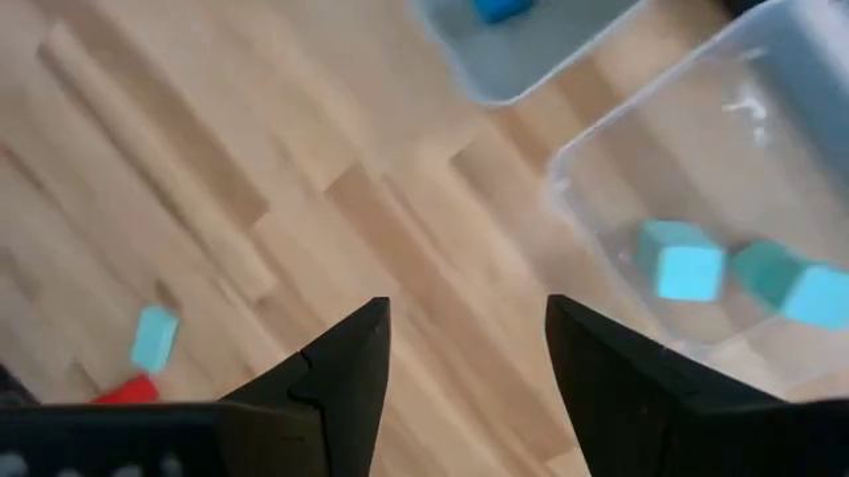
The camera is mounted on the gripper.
- How far away from the fingertips is the teal cube seen at x=679, y=253? (in cm) Digits only.
= 17.3
- What direction, left or right, puts the gripper in line with the teal block seen at x=157, y=319?
= left
- How far ahead along the tool axis is the teal block seen at x=157, y=319 from the TCP? (in cm) Digits only.
= 25.4
- In camera terms, does the TCP go up or down to point at the teal block seen at x=157, y=319?
= down
